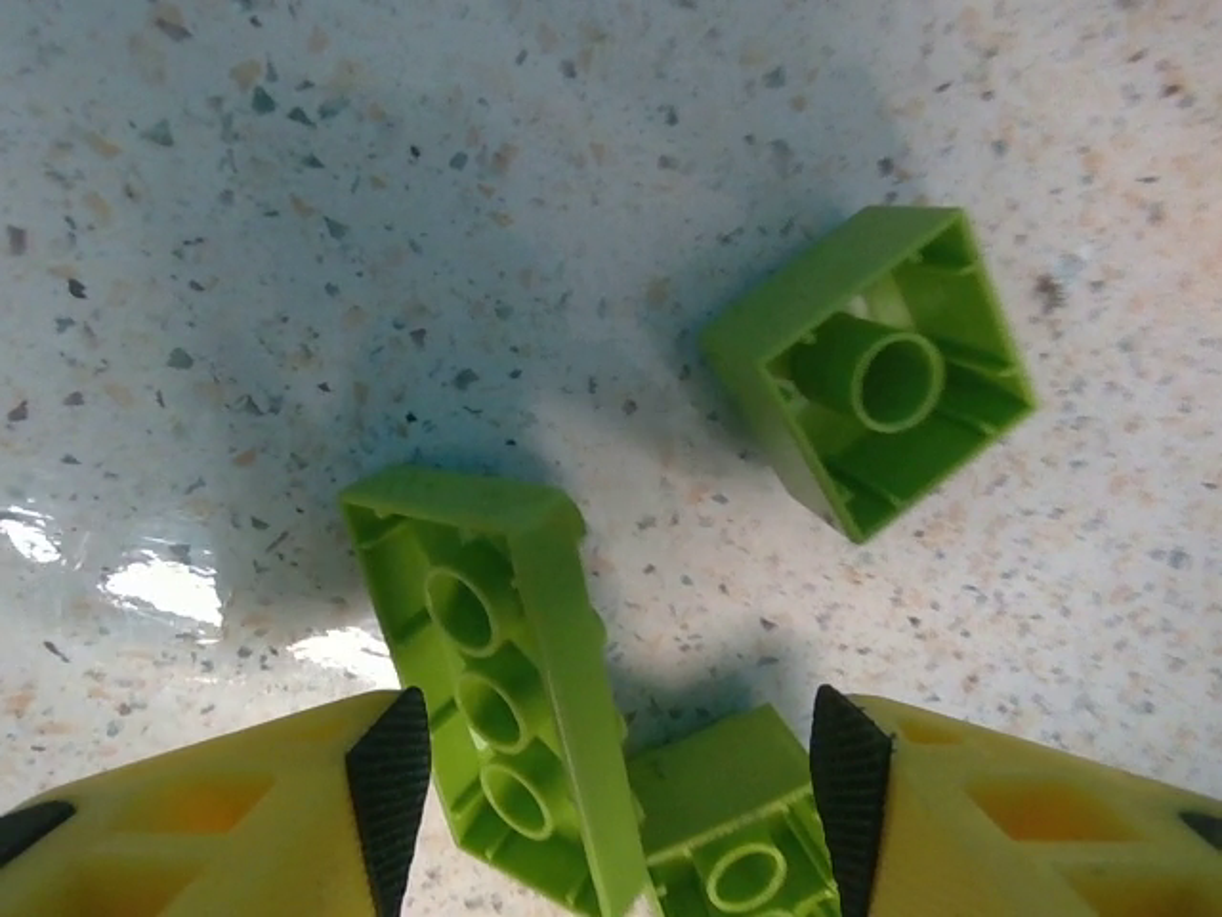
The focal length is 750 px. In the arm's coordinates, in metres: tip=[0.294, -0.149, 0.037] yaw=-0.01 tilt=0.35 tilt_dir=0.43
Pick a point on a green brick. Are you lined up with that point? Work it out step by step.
Green brick: at (501, 690)
Spot straight below the gripper: (616, 720)
Offset right in the picture ≈ -0.014 m
Offset up in the picture ≈ 0.005 m
Picture right, in the arm's axes = (cos(yaw), sin(yaw)) = (cos(-0.01), sin(-0.01)) = (1.000, -0.010)
Picture up, in the arm's axes = (-sin(yaw), cos(yaw)) = (0.010, 1.000)
Move = offset right · picture right + offset up · picture up = -0.014 · (1.000, -0.010) + 0.005 · (0.010, 1.000) = (-0.014, 0.005) m
Target = tip + move = (0.294, -0.149) + (-0.014, 0.005) = (0.280, -0.144) m
Distance to move = √((-0.014)² + 0.005²) = 0.015 m
Lined up (within 0.02 m)? 0.015 < 0.02, so yes
